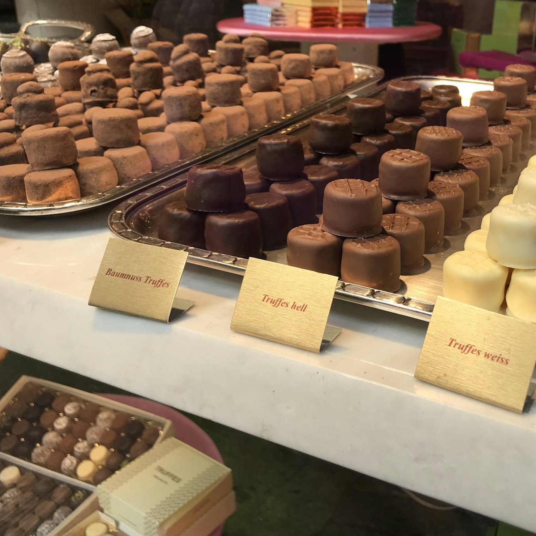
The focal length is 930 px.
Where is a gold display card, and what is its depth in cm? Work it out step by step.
Pixel: (480, 354)
Edges: (426, 333), (532, 373)
Apparent size = sqrt((532 - 426)^2 + (373 - 333)^2) = 113 px
True size ≈ 4.7 cm
Depth = focal length * true size / apparent size = 930 * 4.7 / 113 = 38.7 cm
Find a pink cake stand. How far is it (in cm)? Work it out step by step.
Pixel: (334, 33)
Edges: (217, 28), (438, 36)
Apparent size = sqrt((438 - 217)^2 + (36 - 28)^2) = 221 px
True size ≈ 26.8 cm
Depth = focal length * true size / apparent size = 930 * 26.8 / 221 = 112.8 cm
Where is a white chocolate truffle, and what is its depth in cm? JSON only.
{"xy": [520, 235], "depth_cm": 42.1}
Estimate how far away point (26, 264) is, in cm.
49.0
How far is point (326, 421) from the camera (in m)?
0.411
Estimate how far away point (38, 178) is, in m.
0.522
